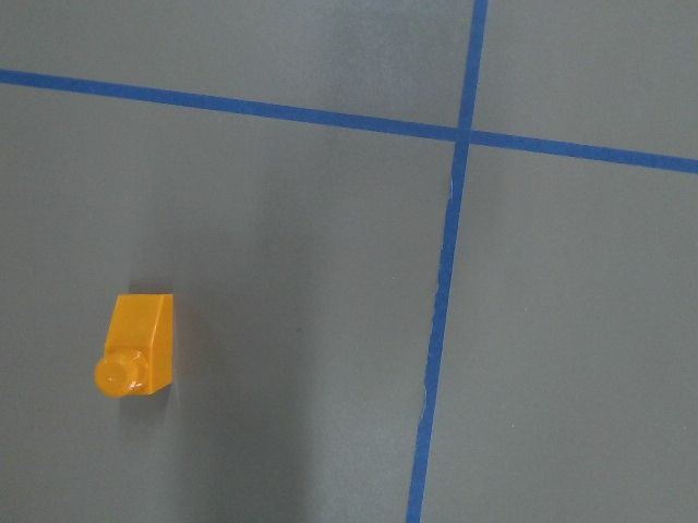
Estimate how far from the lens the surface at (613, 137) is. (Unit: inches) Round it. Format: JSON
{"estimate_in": 14}
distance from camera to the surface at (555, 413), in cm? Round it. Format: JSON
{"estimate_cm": 36}
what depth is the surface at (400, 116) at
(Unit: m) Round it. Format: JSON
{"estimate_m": 0.36}
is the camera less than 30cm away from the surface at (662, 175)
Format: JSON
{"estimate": false}
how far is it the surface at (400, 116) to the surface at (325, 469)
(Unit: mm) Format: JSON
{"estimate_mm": 257}
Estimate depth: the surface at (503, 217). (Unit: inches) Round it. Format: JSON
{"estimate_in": 14}
